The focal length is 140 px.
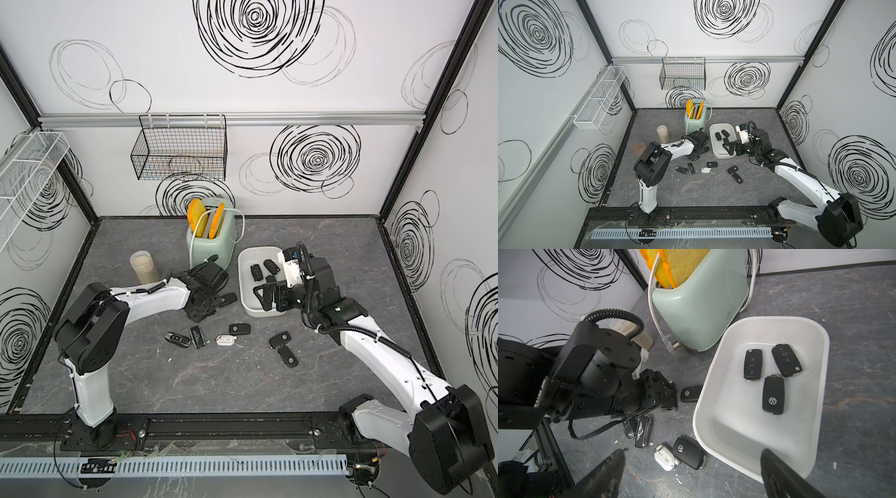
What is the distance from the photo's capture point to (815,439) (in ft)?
0.538

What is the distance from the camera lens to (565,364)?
0.145m

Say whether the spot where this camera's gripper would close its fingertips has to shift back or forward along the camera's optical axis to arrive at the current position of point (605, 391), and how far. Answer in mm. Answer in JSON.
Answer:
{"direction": "forward", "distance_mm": 80}

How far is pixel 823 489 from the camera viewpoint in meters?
0.188

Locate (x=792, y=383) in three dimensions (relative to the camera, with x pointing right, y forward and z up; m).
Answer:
(0.182, 0.254, -0.017)

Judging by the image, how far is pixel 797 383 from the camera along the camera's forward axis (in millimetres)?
250

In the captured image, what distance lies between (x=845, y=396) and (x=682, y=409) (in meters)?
0.291

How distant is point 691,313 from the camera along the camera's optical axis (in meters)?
0.270

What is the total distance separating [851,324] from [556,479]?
765 millimetres

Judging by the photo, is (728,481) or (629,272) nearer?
(728,481)

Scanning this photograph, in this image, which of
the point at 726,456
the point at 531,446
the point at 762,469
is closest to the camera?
the point at 762,469

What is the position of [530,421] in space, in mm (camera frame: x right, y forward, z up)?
(-170, 145, -47)

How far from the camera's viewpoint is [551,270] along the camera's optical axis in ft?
1.625

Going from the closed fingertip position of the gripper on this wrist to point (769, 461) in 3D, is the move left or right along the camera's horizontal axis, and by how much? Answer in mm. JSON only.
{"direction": "right", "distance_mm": 46}

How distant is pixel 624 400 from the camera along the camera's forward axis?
222 mm

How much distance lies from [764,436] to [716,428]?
0.085m

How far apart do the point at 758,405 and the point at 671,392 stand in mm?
182

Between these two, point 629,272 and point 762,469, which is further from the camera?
point 629,272

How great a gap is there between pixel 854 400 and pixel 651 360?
456 millimetres

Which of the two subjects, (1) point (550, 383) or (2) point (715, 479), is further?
(2) point (715, 479)

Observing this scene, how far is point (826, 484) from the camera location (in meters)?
0.189

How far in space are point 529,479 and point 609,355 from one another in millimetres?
451

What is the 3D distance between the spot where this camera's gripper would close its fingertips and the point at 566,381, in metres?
0.162

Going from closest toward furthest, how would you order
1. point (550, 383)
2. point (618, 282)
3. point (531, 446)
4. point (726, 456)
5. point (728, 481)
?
point (550, 383), point (726, 456), point (728, 481), point (531, 446), point (618, 282)

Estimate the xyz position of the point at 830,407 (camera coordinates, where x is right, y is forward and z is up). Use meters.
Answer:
(0.220, 0.221, -0.052)

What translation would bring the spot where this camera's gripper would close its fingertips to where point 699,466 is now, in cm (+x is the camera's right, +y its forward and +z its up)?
(1.2, 15.6, -10.7)

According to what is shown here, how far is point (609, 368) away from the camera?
15.6 cm
